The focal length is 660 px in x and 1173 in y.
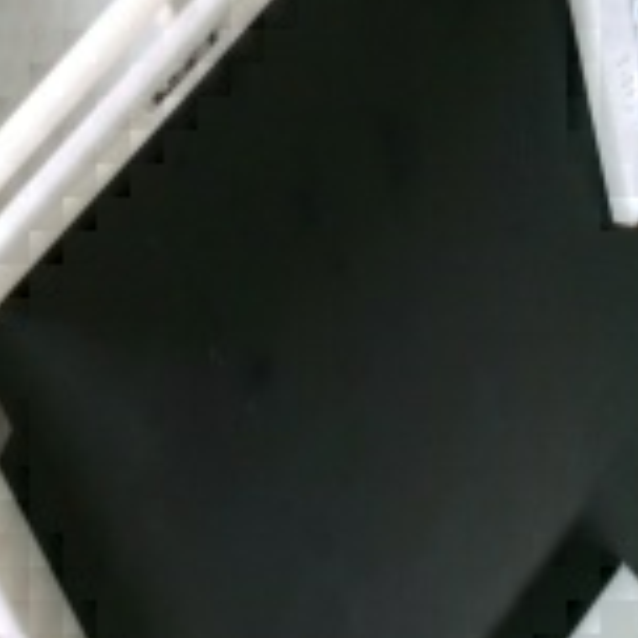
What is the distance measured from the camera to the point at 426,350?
0.729 ft

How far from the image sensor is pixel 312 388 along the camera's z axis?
0.219 meters

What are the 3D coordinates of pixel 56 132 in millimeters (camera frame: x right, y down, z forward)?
(-63, -25, 159)

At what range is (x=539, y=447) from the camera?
0.229m

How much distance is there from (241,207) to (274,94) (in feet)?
0.075

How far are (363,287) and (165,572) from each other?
0.276 ft

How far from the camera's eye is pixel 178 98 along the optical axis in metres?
0.206

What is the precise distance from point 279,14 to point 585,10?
0.314ft

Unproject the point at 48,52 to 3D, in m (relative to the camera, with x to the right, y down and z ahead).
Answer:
(-0.082, -0.045, 0.200)

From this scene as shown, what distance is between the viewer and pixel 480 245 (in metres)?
0.222

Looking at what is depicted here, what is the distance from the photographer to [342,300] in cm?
21.8

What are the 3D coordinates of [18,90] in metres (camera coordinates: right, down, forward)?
(-0.090, -0.039, 0.200)

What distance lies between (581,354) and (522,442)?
0.085 feet

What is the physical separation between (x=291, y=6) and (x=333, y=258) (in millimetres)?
46

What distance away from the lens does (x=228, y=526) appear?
0.219 meters

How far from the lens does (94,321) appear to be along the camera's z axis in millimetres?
210

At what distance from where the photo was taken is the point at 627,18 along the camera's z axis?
208 millimetres

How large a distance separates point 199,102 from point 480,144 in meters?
0.091
